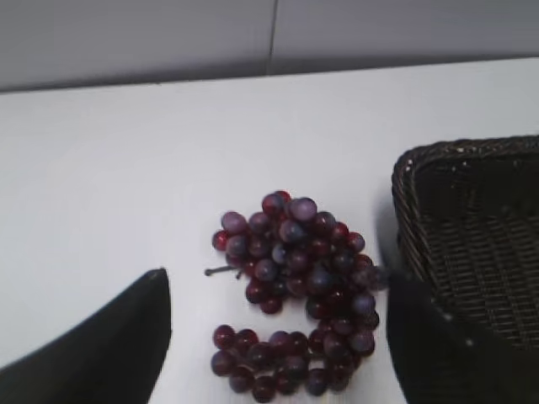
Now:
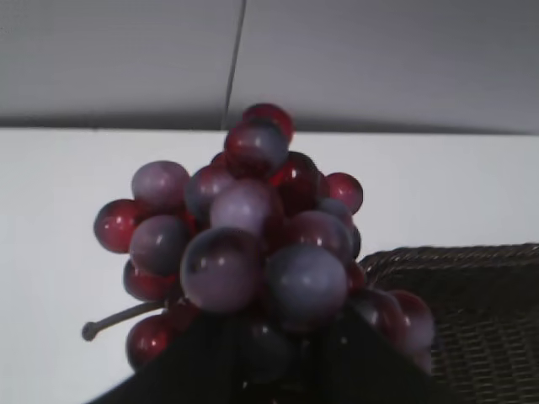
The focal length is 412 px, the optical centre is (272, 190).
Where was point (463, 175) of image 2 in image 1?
out of view
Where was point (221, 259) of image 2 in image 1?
moved
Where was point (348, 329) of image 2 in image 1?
on the gripper
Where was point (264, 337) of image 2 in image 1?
moved
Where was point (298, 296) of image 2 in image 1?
moved
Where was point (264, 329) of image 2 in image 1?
moved
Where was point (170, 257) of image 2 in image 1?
on the gripper
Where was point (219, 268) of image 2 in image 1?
moved
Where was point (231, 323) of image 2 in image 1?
on the gripper
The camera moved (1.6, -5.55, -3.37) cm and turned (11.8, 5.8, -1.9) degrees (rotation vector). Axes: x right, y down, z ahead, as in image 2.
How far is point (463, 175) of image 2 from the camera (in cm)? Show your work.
Match in image 1: out of view, so can't triangulate
Depth by eye ≈ 55.7 cm
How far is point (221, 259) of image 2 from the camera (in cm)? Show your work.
Match in image 1: it moved, so can't triangulate
Depth by eye ≈ 8.0 cm
